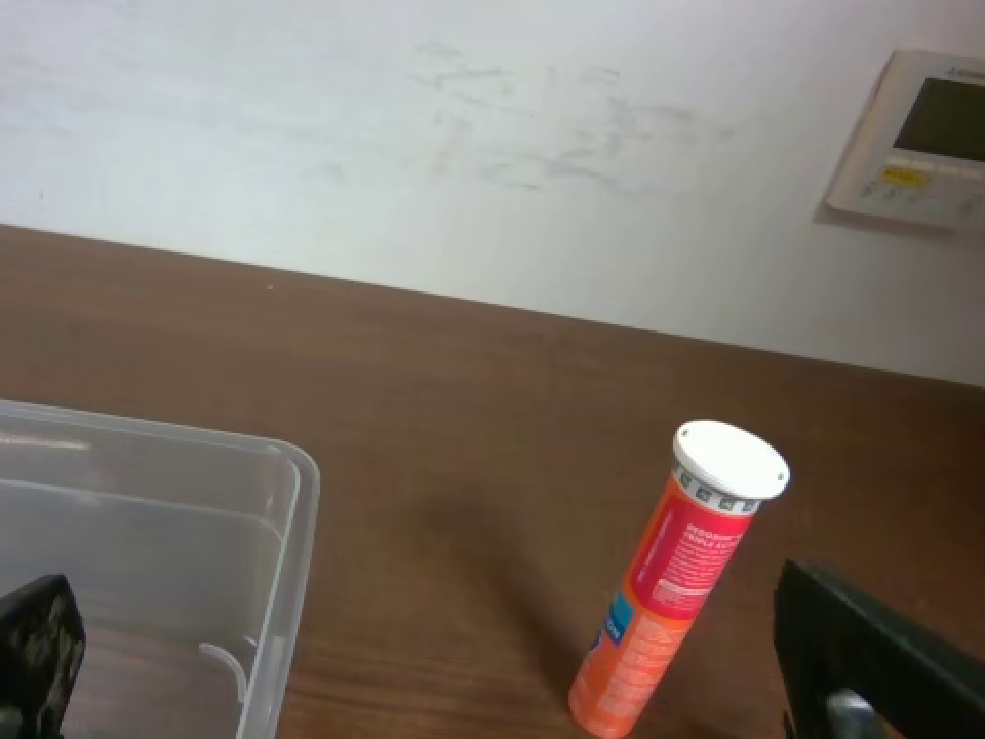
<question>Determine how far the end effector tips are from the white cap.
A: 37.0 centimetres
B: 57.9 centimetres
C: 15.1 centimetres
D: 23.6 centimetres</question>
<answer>C: 15.1 centimetres</answer>
